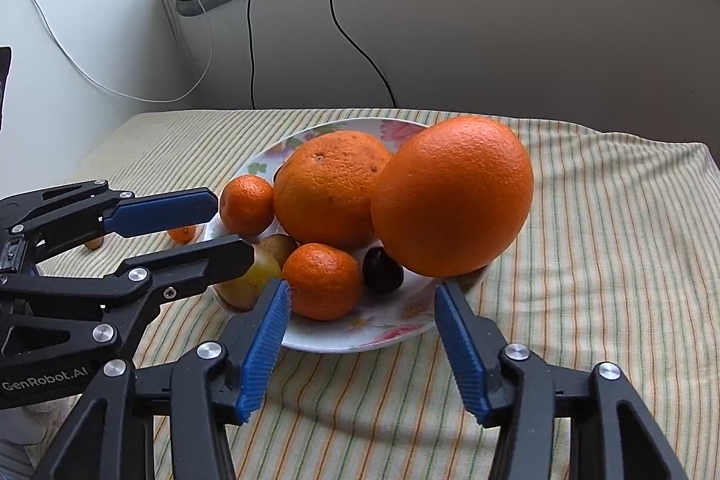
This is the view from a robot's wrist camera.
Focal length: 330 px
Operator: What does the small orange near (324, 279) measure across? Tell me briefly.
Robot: Looks like 4 cm.
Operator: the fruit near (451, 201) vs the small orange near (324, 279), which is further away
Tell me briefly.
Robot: The small orange, by depth.
